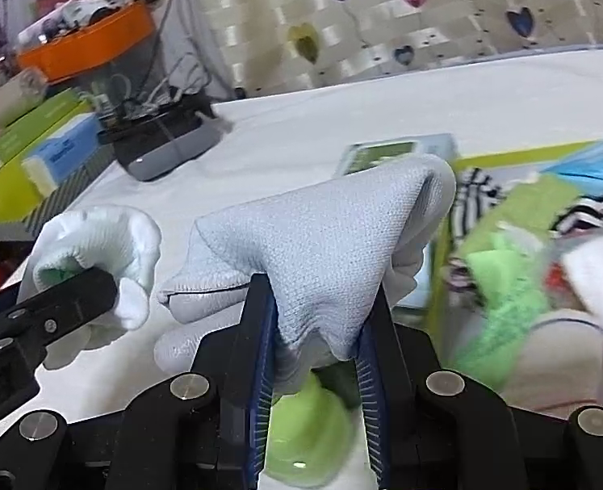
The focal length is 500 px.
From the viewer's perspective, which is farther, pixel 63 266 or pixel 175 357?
pixel 63 266

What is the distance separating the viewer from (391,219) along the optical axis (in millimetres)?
111

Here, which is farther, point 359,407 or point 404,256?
point 359,407

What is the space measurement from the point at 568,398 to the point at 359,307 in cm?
14.9

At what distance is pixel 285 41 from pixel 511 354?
2.276ft

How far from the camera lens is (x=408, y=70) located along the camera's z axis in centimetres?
78.0

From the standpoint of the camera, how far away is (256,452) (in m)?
0.077

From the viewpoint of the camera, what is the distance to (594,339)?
8.01 inches

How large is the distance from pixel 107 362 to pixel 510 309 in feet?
1.017

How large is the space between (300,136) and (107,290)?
0.429 meters

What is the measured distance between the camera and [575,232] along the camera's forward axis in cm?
26.1

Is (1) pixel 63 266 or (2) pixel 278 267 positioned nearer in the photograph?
(2) pixel 278 267

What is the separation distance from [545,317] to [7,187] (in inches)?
29.08

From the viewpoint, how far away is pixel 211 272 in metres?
0.131

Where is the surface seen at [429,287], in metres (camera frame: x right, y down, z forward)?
(0.075, 0.026, 0.287)

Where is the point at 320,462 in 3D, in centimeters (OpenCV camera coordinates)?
(0.9, 11.0, 23.3)

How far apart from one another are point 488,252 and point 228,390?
216mm

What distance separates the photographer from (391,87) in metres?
0.600

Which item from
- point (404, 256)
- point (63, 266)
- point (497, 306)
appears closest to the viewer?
point (404, 256)

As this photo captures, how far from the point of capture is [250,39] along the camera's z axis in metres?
0.755

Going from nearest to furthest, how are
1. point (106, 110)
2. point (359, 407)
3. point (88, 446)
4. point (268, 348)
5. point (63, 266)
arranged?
point (88, 446) → point (268, 348) → point (63, 266) → point (359, 407) → point (106, 110)

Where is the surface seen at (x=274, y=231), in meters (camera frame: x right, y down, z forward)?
(-0.006, -0.003, 0.119)

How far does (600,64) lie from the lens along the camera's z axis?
47.1 cm
